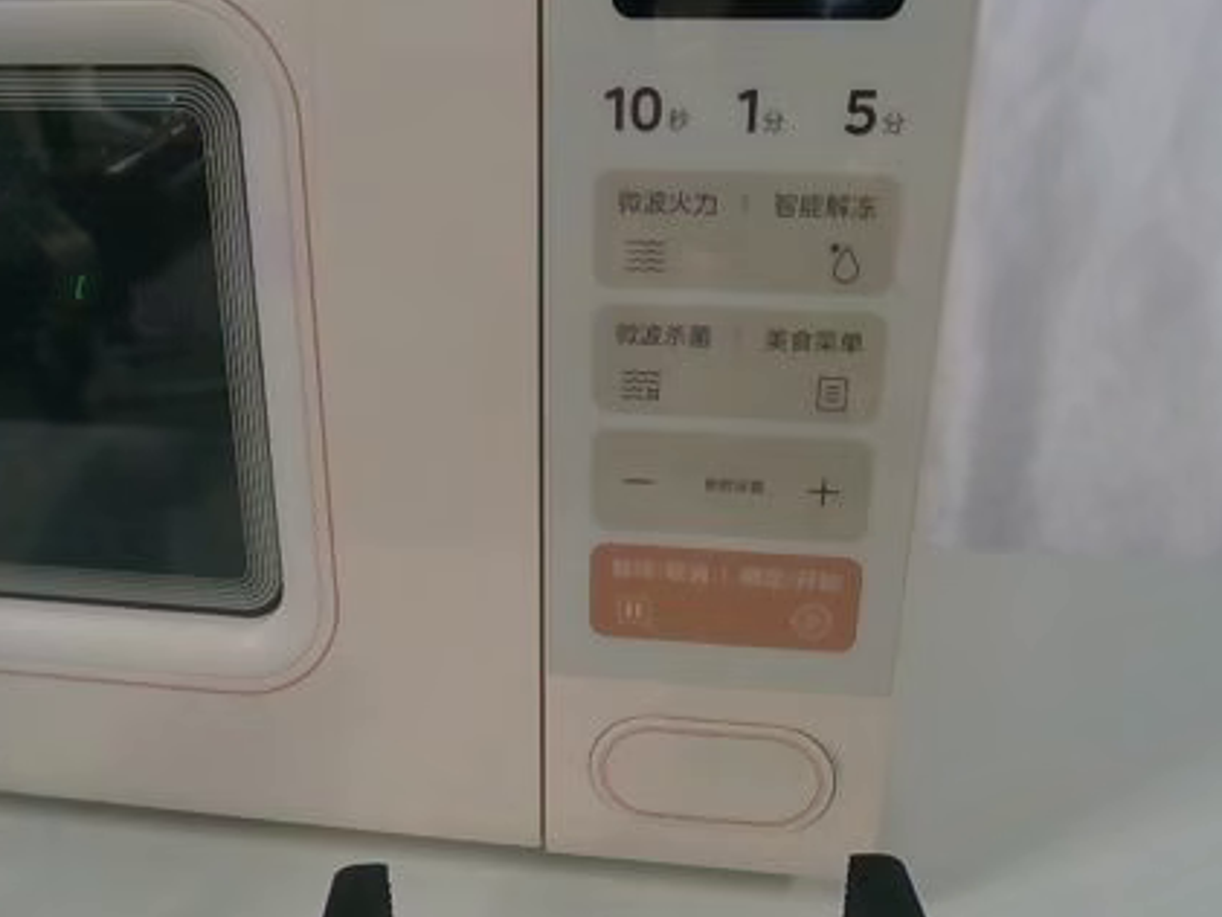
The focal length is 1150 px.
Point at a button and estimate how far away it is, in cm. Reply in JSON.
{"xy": [671, 770], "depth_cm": 27.1}
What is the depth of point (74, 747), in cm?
29.7
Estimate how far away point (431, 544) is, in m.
0.26
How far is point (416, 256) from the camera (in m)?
0.23
